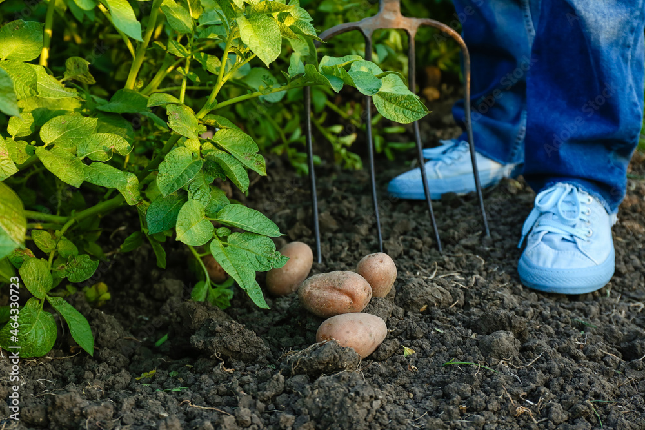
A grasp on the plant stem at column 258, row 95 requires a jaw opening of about 6 mm.
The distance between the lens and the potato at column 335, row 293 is 964 mm.
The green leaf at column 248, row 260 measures 58 mm across.
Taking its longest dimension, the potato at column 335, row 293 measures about 88 mm.
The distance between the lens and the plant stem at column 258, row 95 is 943 mm.
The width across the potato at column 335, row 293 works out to 52 mm.
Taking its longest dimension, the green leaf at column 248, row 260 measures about 95 mm.
